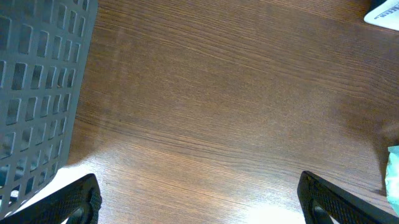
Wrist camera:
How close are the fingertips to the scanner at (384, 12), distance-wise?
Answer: The fingertips are 0.363 m from the scanner at (384, 12).
